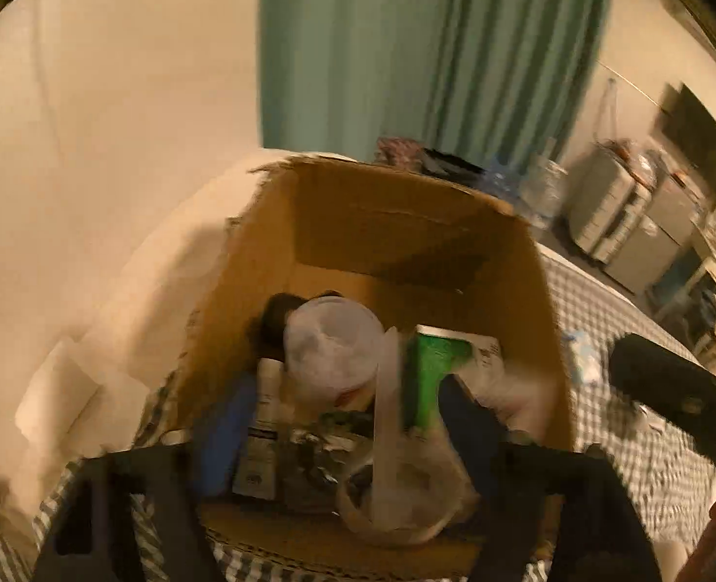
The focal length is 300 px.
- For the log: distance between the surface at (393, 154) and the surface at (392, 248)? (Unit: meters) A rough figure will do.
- Around 1.25 meters
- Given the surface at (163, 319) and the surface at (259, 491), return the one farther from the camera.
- The surface at (163, 319)
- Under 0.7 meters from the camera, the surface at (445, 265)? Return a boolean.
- True
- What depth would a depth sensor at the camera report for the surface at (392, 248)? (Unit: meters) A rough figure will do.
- Around 0.30 meters
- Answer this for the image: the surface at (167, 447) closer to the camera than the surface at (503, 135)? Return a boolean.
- True
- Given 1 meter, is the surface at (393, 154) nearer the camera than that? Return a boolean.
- False
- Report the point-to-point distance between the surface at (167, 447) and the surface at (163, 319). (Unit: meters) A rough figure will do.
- Around 0.27 meters
